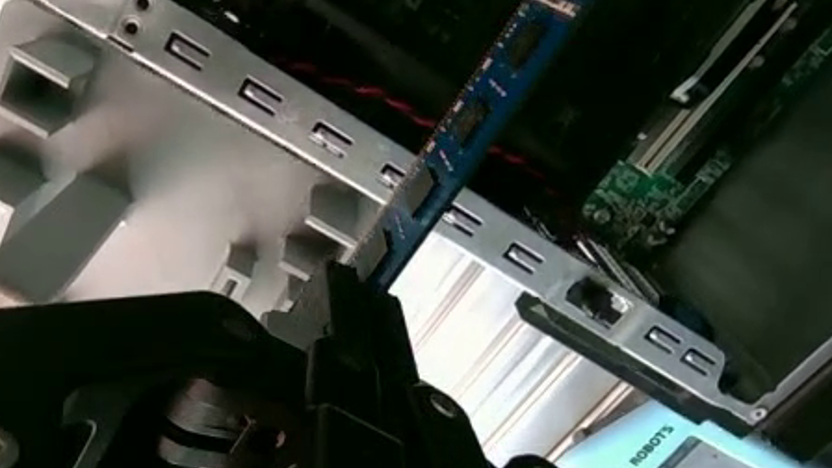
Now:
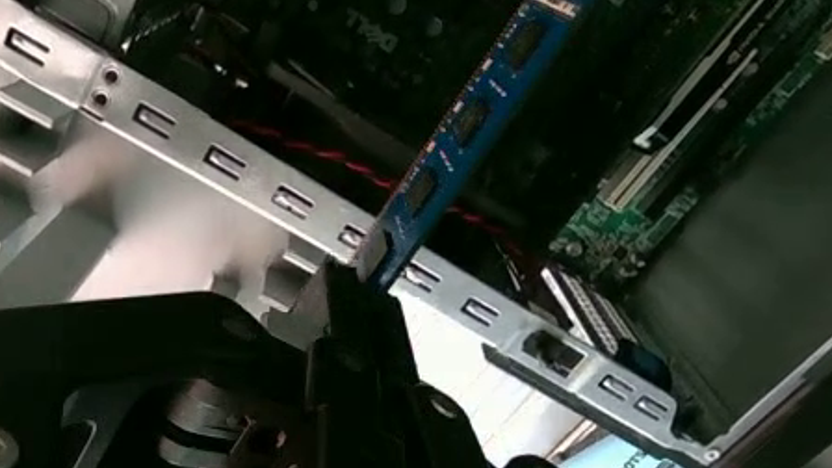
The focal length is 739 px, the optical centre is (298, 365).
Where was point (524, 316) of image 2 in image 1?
[569, 263]
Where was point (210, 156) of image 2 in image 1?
[245, 90]
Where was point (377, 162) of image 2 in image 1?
[417, 99]
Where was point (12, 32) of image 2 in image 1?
out of view
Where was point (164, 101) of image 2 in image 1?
[198, 31]
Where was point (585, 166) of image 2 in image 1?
[620, 122]
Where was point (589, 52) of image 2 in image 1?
[621, 9]
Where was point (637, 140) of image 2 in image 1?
[676, 93]
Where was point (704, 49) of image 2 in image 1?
out of view
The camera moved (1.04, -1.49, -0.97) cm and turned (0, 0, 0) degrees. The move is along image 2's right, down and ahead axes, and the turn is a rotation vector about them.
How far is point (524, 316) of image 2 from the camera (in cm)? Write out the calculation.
Same point in image 1: (569, 263)
Lens distortion: small
With the camera's turn undone = (569, 263) rotated by (0, 0, 0) degrees = (569, 263)
Shift in y = 263 - 316 = -53 px
Pixels from centre = 263 - 365 = -102 px
Depth = (focal length * move down - pixels from centre * move ahead) / shift = (739 * (-1.49) - (-102) * (-0.97)) / (-53) = (-1101.11 - 98.94) / (-53) = -1200.05 / (-53) = 22.6 cm
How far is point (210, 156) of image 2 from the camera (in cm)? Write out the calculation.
Same point in image 1: (245, 90)
Lens distortion: small
With the camera's turn undone = (245, 90) rotated by (0, 0, 0) degrees = (245, 90)
Shift in y = 90 - 156 = -66 px
Pixels from centre = 90 - 365 = -275 px
Depth = (focal length * move down - pixels from centre * move ahead) / shift = (739 * (-1.49) - (-275) * (-0.97)) / (-66) = (-1101.11 - 266.75) / (-66) = -1367.86 / (-66) = 20.7 cm
